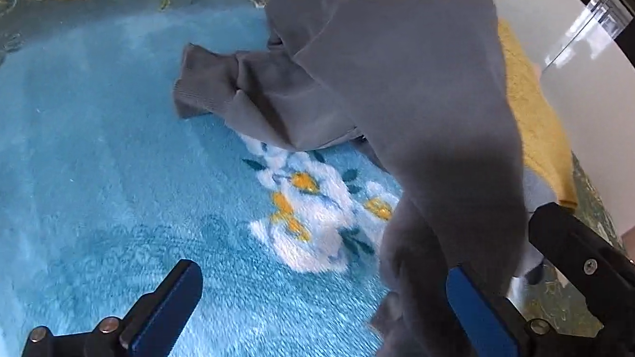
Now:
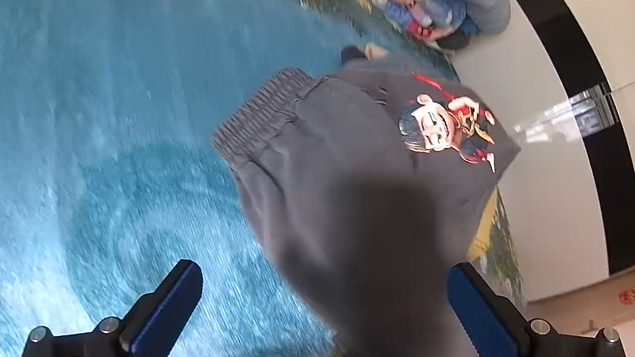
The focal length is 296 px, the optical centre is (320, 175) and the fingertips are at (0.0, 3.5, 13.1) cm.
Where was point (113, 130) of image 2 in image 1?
[39, 236]
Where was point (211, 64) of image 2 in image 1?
[144, 111]
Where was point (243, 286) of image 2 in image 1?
out of view
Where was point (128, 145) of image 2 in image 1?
[56, 250]
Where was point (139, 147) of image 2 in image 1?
[68, 249]
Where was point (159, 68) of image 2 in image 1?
[80, 142]
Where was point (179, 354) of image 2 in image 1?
out of view
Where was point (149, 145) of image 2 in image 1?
[79, 242]
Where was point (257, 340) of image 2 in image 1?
out of view
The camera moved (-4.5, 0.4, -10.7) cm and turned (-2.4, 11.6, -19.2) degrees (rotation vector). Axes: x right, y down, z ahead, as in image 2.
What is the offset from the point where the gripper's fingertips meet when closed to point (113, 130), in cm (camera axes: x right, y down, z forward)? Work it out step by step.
Match in image 1: (39, 236)
Lens distortion: too large to triangulate
Depth ≈ 19.2 cm
Right of the camera ≈ -16.6 cm
Down from the camera ≈ -3.6 cm
Offset = (right, down, depth) − fingertips = (-16.6, -3.6, 19.2) − (0.0, 3.5, 13.1) = (-16.6, -7.1, 6.1) cm
Between the fingers? no
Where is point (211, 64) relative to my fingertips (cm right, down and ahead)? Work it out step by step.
Match in image 1: (144, 111)
Lens distortion: too large to triangulate
Depth ≈ 28.7 cm
Right of the camera ≈ -11.7 cm
Down from the camera ≈ -12.0 cm
Offset = (right, down, depth) − fingertips = (-11.7, -12.0, 28.7) − (0.0, 3.5, 13.1) = (-11.7, -15.5, 15.6) cm
Between the fingers? no
